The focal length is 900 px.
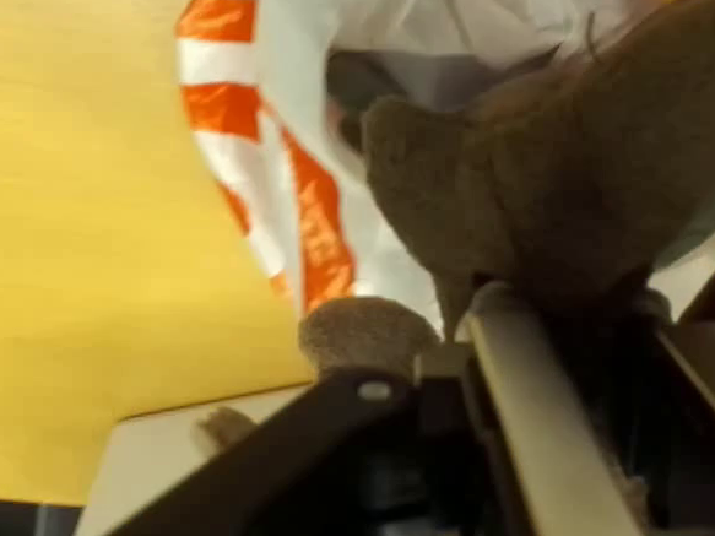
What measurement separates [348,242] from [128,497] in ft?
1.212

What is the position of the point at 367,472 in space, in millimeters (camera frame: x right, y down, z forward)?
(1, 25, 113)

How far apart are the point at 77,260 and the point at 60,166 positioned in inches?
3.13

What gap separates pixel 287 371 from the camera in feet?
1.989

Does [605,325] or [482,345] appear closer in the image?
[482,345]

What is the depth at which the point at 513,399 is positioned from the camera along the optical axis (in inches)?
4.31

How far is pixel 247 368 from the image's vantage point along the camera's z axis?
0.607 meters

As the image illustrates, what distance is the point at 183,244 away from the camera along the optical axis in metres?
0.500

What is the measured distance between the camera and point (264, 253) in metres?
0.390

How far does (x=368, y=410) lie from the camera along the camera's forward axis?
0.372 ft

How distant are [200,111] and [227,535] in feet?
0.893

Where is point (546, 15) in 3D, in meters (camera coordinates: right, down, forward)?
(0.068, -0.091, 0.316)

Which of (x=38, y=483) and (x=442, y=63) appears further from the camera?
(x=38, y=483)

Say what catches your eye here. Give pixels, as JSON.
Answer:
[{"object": "moose toy", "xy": [680, 91]}]

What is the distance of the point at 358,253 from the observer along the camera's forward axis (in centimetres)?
33.3

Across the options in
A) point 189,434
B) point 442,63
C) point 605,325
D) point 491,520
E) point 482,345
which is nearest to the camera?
point 491,520

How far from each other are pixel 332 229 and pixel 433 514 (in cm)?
21.3

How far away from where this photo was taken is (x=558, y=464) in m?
0.096
